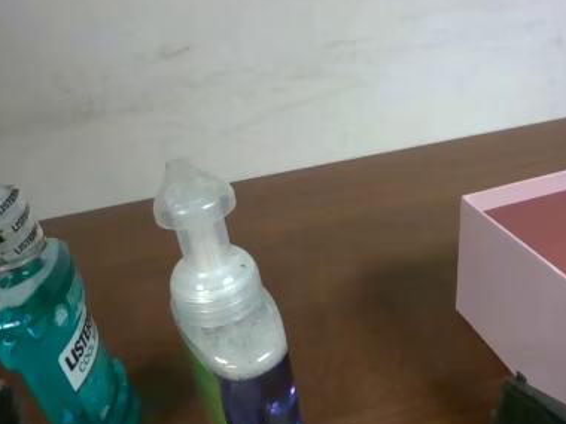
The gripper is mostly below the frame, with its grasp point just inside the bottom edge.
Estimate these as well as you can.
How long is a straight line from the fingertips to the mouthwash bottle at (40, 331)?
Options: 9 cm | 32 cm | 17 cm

17 cm

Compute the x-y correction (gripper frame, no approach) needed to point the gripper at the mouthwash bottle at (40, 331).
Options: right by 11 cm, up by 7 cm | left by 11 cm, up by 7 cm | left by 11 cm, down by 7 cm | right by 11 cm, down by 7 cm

left by 11 cm, down by 7 cm

